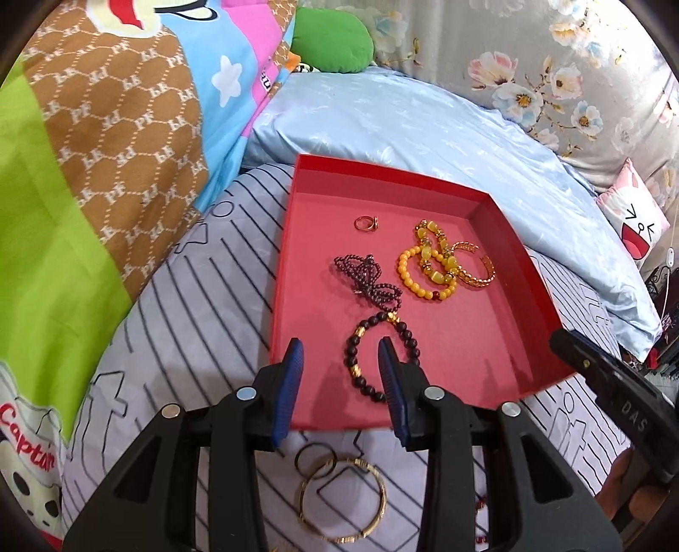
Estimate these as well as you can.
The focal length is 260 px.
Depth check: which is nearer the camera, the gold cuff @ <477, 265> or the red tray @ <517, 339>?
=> The red tray.
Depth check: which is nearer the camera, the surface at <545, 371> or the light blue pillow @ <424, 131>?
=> The surface at <545, 371>.
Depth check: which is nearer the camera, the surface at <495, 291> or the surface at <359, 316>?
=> The surface at <359, 316>.
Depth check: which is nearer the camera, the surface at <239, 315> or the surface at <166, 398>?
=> The surface at <166, 398>.
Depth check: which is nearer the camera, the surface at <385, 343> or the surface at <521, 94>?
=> The surface at <385, 343>.
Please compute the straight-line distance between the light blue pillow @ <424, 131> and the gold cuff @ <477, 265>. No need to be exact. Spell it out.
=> Twenty-nine centimetres.
